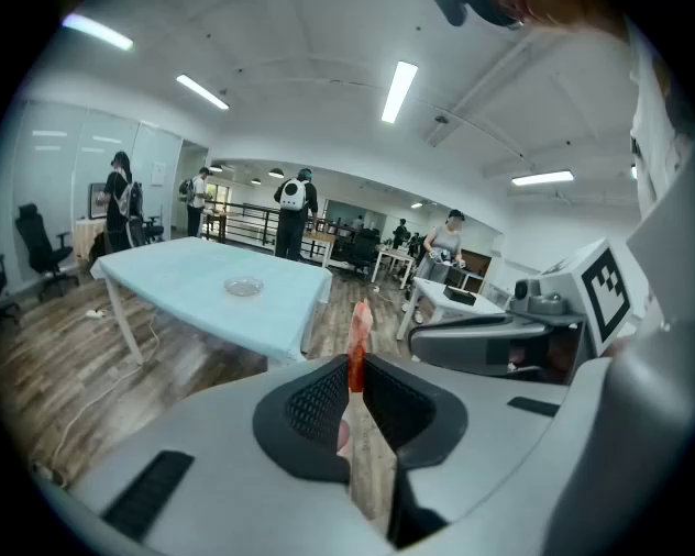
How far apart are the spot at pixel (x=448, y=135) and the spot at pixel (x=217, y=312) in real space, point to point? Answer in metres. Roughly is fine. Just the number.
3.8
What's the z-distance of the spot at pixel (x=264, y=144) from the camera? Answer in metres. Roughly is fine. Just the number.
2.8
Is the spot at pixel (x=264, y=297) in front of the spot at pixel (x=217, y=312), as seen from the camera? Write 1 for yes and 0 for no.
0
From this vantage point, how far off is the spot at pixel (x=462, y=143)? Answer in metres. Roughly is fine. Just the number.
2.2
